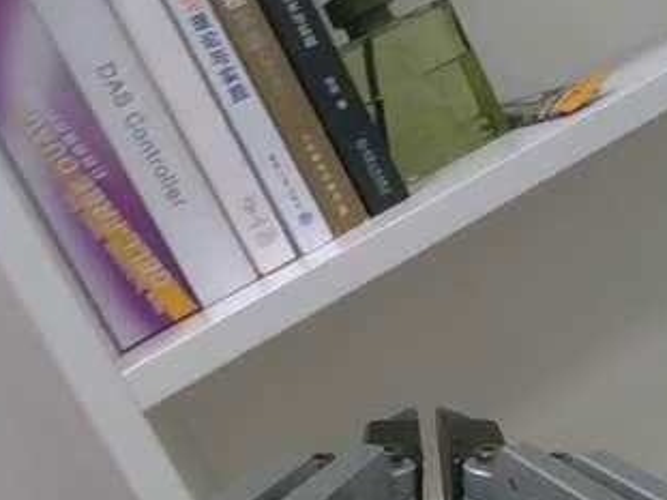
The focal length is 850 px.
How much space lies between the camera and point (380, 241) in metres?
0.372

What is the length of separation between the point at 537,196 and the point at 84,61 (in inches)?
14.77

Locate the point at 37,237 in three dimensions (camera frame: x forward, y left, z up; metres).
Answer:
(0.342, 0.116, 0.005)

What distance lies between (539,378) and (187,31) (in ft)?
1.297

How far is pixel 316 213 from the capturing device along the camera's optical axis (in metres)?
0.418

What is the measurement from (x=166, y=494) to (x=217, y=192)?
141 millimetres

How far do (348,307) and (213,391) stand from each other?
112 millimetres

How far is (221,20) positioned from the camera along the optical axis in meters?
0.407

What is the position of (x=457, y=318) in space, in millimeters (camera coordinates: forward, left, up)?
(637, -95, -52)

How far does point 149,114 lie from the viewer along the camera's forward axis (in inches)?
15.90

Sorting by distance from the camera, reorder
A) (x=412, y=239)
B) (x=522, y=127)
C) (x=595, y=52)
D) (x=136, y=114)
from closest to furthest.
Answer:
(x=412, y=239), (x=136, y=114), (x=522, y=127), (x=595, y=52)

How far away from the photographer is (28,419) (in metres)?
0.575

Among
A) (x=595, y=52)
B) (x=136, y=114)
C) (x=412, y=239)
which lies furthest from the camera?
(x=595, y=52)

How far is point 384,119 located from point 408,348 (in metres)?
0.202

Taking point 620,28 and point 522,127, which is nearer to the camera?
point 522,127

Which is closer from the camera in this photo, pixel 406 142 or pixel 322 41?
pixel 322 41

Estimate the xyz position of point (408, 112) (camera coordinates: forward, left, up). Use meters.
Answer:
(0.496, -0.045, 0.081)

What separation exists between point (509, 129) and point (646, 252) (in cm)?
23.8

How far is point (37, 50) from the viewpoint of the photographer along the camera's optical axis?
15.49 inches

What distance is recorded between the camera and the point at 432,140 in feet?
1.634

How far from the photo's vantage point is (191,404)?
591 millimetres

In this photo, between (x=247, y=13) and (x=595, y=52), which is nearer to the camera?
(x=247, y=13)

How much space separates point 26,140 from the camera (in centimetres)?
39.4
